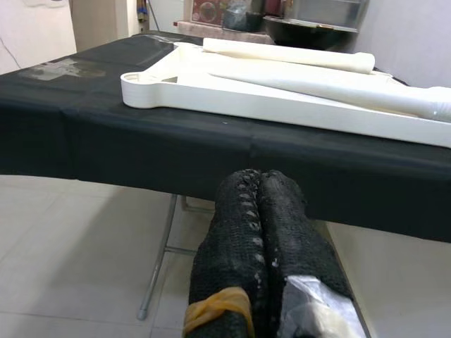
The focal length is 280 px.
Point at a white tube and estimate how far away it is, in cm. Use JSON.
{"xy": [361, 63], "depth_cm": 63.2}
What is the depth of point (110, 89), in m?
0.41
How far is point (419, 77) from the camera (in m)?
0.75
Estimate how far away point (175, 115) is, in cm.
33.9
